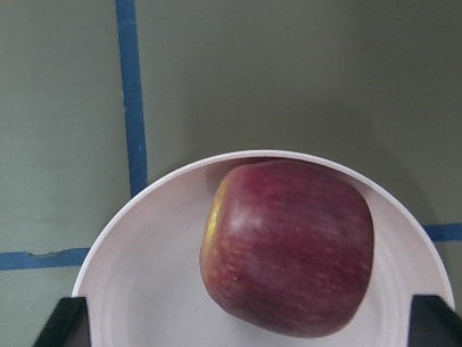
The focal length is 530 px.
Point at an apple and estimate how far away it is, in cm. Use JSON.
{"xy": [287, 249], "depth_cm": 20.8}
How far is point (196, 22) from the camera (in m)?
0.273
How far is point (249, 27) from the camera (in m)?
0.274
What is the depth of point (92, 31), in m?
0.273
